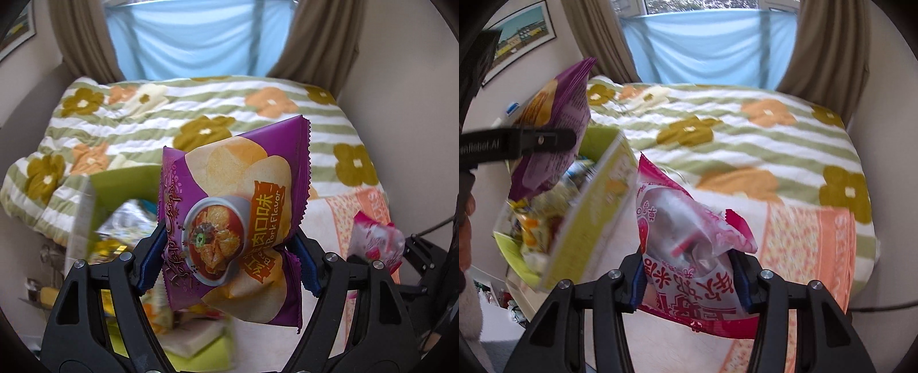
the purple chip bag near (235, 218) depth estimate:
66mm.
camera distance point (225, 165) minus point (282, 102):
-793mm.
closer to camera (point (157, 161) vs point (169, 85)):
Point (157, 161).
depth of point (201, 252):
64mm.
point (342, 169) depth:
644mm.
